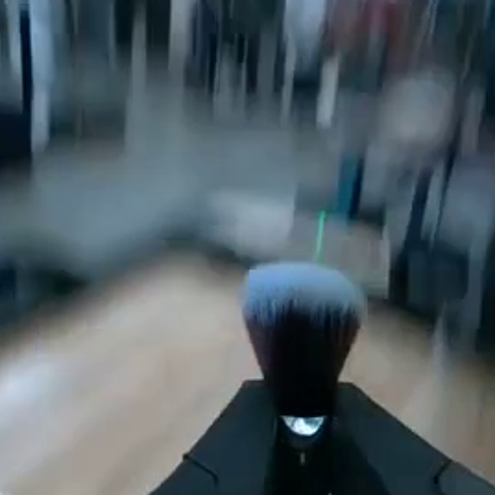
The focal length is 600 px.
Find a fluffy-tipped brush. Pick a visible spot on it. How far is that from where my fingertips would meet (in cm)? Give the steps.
Where the fingertips would meet: at (309, 418), depth ≈ 11.0 cm
Fluffy-tipped brush: at (305, 303), depth ≈ 8.7 cm
Forward = object depth − fingertip depth = 8.7 − 11.0 = -2.3 cm
Right of the fingertips ≈ -0.3 cm
Down from the fingertips ≈ -2.0 cm
Straight-line distance = √(forward² + right² + down²) = √((-2.3)² + (-0.3)² + (-2.0)²) = 3.1 cm
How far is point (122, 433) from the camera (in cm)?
45.5
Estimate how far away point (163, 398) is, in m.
0.506
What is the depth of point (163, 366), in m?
0.555
